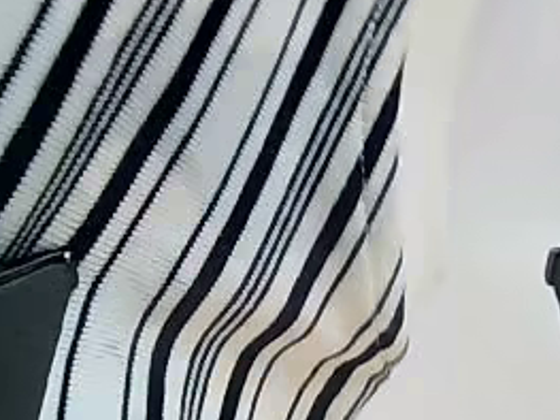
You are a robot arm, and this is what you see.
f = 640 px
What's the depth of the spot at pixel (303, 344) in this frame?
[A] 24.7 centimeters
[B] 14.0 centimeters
B

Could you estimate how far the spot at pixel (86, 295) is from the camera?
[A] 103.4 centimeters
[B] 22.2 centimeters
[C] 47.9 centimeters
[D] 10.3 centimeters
D

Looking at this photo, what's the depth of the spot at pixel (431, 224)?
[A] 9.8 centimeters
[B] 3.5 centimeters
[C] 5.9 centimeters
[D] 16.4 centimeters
D

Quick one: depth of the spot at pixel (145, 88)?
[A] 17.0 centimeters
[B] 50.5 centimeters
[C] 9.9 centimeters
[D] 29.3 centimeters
C

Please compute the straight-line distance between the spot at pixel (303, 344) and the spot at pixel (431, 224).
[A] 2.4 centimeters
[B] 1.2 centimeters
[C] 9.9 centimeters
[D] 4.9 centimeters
D

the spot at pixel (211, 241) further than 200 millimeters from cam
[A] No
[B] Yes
A

